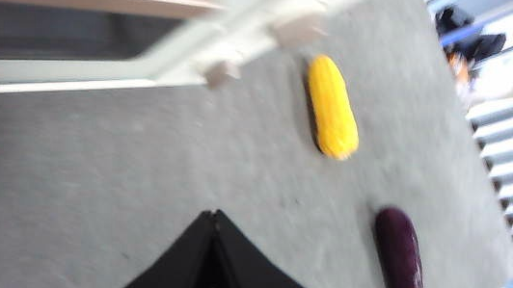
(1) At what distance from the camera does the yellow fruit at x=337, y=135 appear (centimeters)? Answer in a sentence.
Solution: In this image, the depth of the yellow fruit at x=337, y=135 is roughly 49.9cm.
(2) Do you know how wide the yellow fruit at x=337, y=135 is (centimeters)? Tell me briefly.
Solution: The yellow fruit at x=337, y=135 measures 4.1cm across.
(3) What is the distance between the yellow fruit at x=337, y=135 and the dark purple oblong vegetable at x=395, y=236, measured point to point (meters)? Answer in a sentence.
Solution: The distance separating the yellow fruit at x=337, y=135 and the dark purple oblong vegetable at x=395, y=236 is roughly 0.144m.
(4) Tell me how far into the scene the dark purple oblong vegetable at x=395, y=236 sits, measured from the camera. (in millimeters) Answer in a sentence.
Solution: The dark purple oblong vegetable at x=395, y=236 sits 523mm from the camera.
